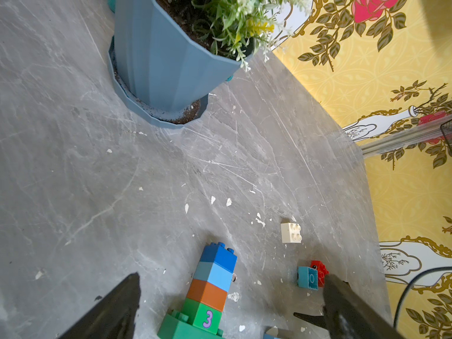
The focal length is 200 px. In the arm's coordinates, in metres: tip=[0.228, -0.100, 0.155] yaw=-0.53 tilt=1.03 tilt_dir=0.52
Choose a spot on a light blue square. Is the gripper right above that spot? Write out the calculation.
Light blue square: at (216, 273)
Where the gripper would land: (135, 269)
Offset right in the picture ≈ 0.079 m
Offset up in the picture ≈ -0.006 m
Picture right, in the arm's axes = (cos(yaw), sin(yaw)) = (cos(-0.53), sin(-0.53)) = (0.863, -0.506)
Picture up, in the arm's axes = (-sin(yaw), cos(yaw)) = (0.506, 0.863)
Move = offset right × picture right + offset up × picture up = 0.079 × (0.863, -0.506) + (-0.006) × (0.506, 0.863) = (0.065, -0.045) m
Goal = tip + move = (0.228, -0.100) + (0.065, -0.045) = (0.293, -0.145) m
Distance to move = √(0.065² + (-0.045)²) = 0.079 m
Lined up (within 0.02 m)? 0.079 ≥ 0.02, so no
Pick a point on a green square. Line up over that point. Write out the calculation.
Green square: at (204, 316)
Where the gripper would land: (135, 269)
Offset right in the picture ≈ 0.065 m
Offset up in the picture ≈ -0.042 m
Picture right, in the arm's axes = (cos(yaw), sin(yaw)) = (cos(-0.53), sin(-0.53)) = (0.863, -0.506)
Picture up, in the arm's axes = (-sin(yaw), cos(yaw)) = (0.506, 0.863)
Move = offset right × picture right + offset up × picture up = 0.065 × (0.863, -0.506) + (-0.042) × (0.506, 0.863) = (0.035, -0.069) m
Goal = tip + move = (0.228, -0.100) + (0.035, -0.069) = (0.263, -0.169) m
Distance to move = √(0.035² + (-0.069)²) = 0.077 m
Lined up to begin with (within 0.02 m)? 0.077 ≥ 0.02, so no
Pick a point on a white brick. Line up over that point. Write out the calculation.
White brick: at (290, 232)
Where the gripper would land: (135, 269)
Offset right in the picture ≈ 0.246 m
Offset up in the picture ≈ 0.048 m
Picture right, in the arm's axes = (cos(yaw), sin(yaw)) = (cos(-0.53), sin(-0.53)) = (0.863, -0.506)
Picture up, in the arm's axes = (-sin(yaw), cos(yaw)) = (0.506, 0.863)
Move = offset right × picture right + offset up × picture up = 0.246 × (0.863, -0.506) + 0.048 × (0.506, 0.863) = (0.237, -0.083) m
Goal = tip + move = (0.228, -0.100) + (0.237, -0.083) = (0.465, -0.183) m
Distance to move = √(0.237² + (-0.083)²) = 0.251 m
Lined up to begin with (within 0.02 m)? 0.251 ≥ 0.02, so no
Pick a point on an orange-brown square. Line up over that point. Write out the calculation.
Orange-brown square: at (208, 294)
Where the gripper would land: (135, 269)
Offset right in the picture ≈ 0.070 m
Offset up in the picture ≈ -0.024 m
Picture right, in the arm's axes = (cos(yaw), sin(yaw)) = (cos(-0.53), sin(-0.53)) = (0.863, -0.506)
Picture up, in the arm's axes = (-sin(yaw), cos(yaw)) = (0.506, 0.863)
Move = offset right × picture right + offset up × picture up = 0.070 × (0.863, -0.506) + (-0.024) × (0.506, 0.863) = (0.048, -0.056) m
Goal = tip + move = (0.228, -0.100) + (0.048, -0.056) = (0.276, -0.156) m
Distance to move = √(0.048² + (-0.056)²) = 0.074 m
Lined up to begin with (within 0.02 m)? 0.074 ≥ 0.02, so no
